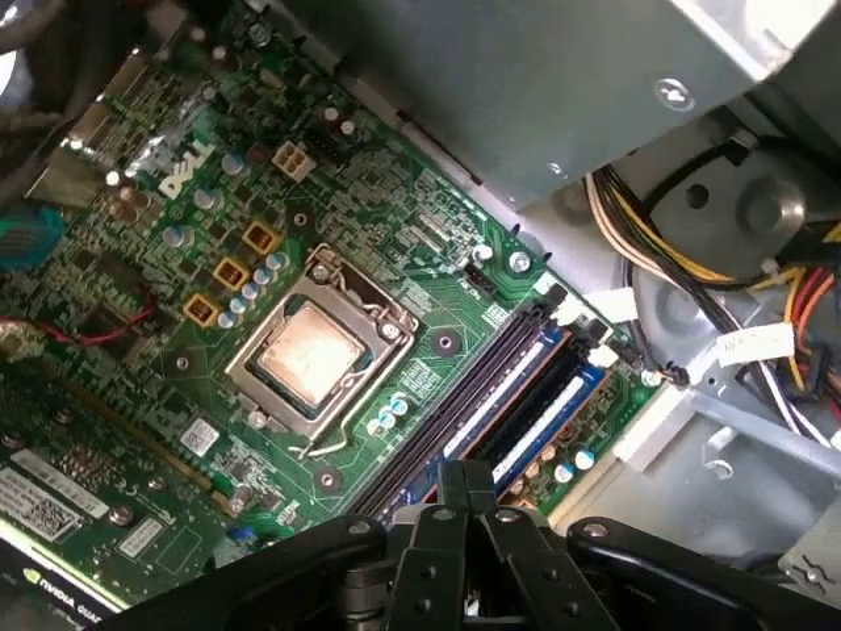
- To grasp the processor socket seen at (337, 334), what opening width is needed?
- roughly 6.6cm
